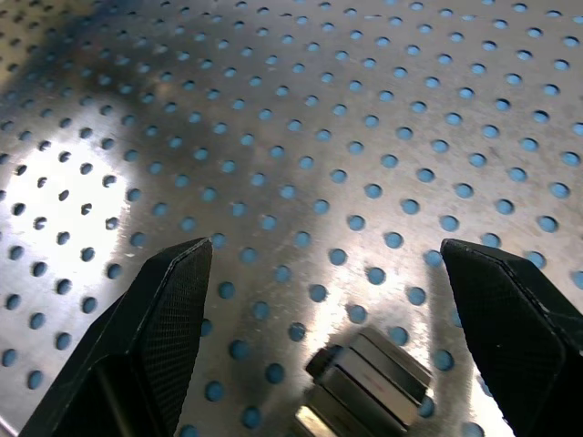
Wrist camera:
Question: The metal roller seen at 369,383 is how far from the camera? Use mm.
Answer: 95 mm

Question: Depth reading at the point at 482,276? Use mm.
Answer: 82 mm

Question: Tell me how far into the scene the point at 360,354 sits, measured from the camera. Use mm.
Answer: 100 mm

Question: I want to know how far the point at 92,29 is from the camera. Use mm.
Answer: 203 mm

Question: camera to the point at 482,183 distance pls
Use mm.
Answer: 133 mm

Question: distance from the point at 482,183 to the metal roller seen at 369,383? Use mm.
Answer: 85 mm

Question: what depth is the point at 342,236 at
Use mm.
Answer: 132 mm

